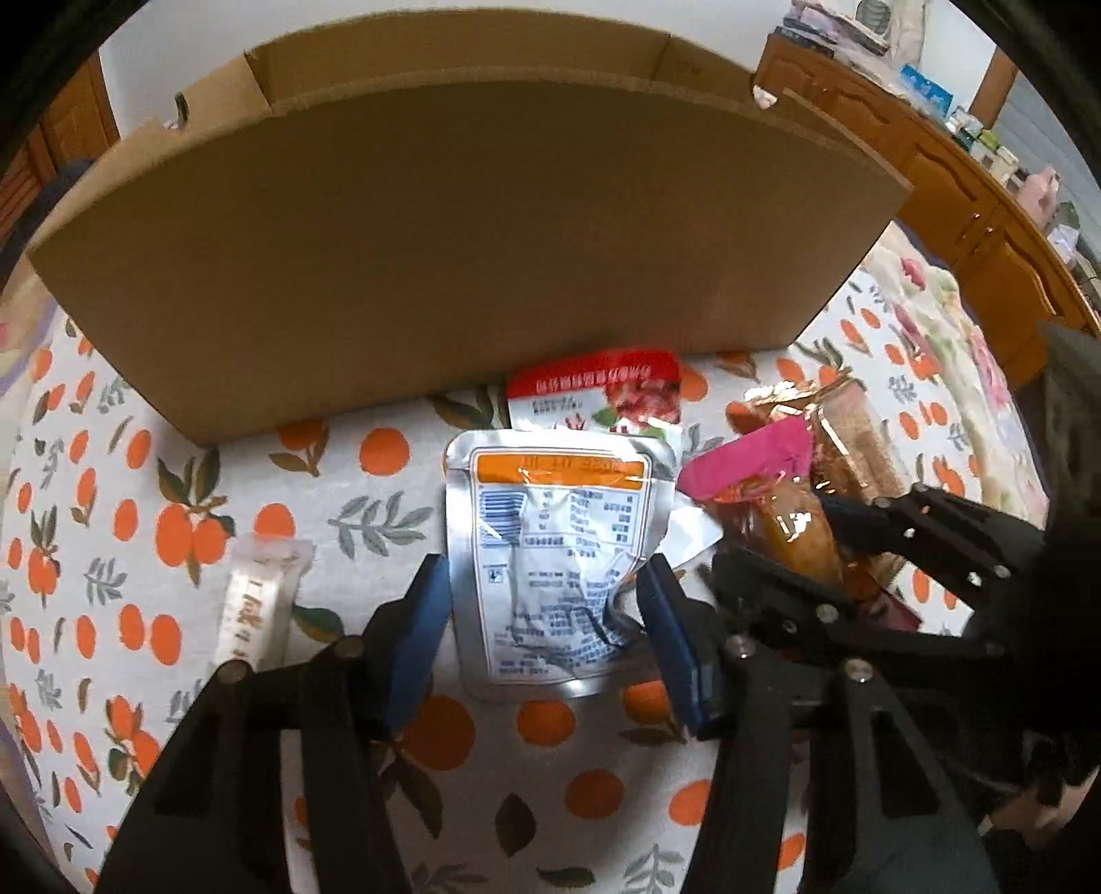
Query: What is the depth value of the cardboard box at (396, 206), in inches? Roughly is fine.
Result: 3 inches from the camera.
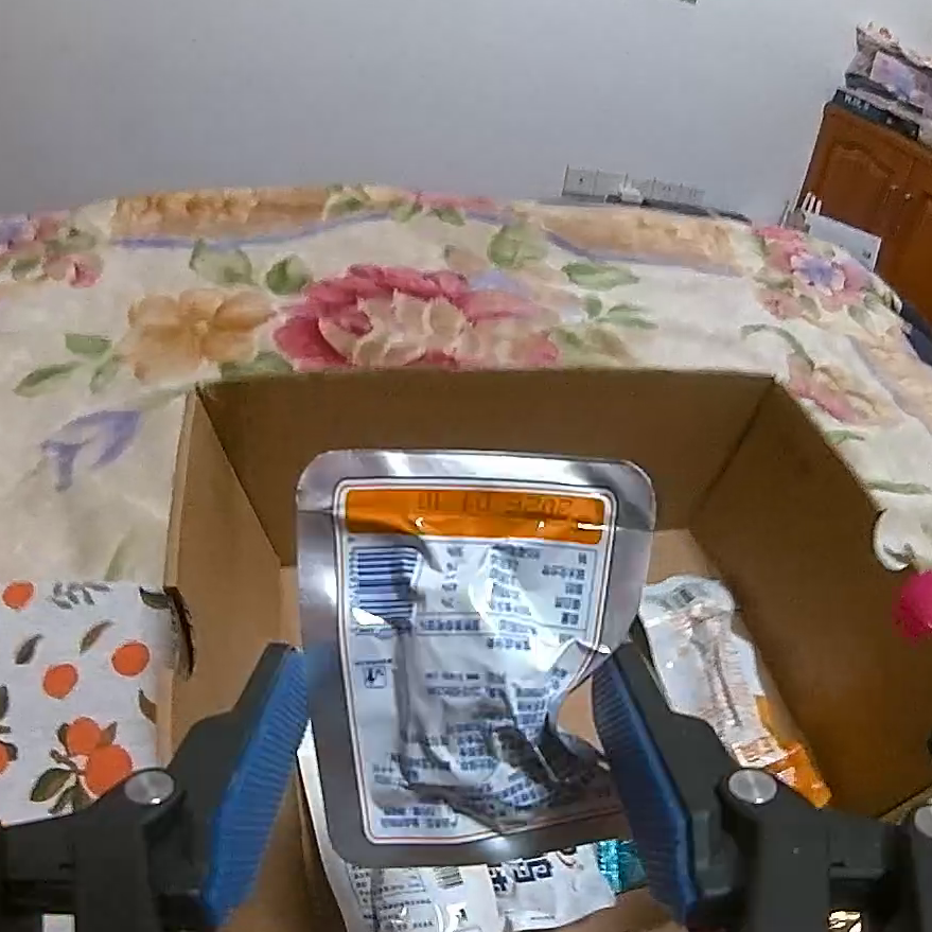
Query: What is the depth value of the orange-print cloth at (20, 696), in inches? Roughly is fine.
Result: 11 inches from the camera.
